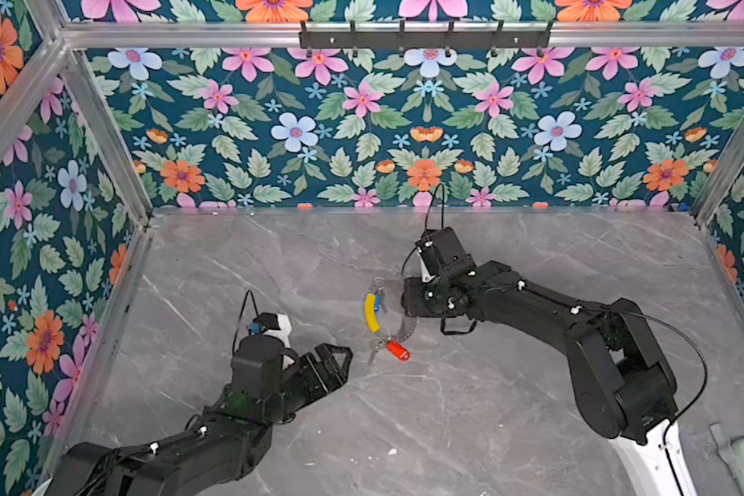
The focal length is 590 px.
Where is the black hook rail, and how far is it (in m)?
(451, 40), 0.934 m
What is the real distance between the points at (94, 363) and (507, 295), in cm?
76.8
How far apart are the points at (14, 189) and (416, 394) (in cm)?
69.6
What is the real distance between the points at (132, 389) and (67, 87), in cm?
52.6
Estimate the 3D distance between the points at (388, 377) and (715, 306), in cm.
62.1
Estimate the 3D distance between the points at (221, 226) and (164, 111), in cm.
25.2
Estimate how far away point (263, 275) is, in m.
1.130
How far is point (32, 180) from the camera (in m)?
0.922
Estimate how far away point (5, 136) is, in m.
0.811
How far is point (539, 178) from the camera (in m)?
1.212
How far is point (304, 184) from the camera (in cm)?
121.7
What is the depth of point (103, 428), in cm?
92.9
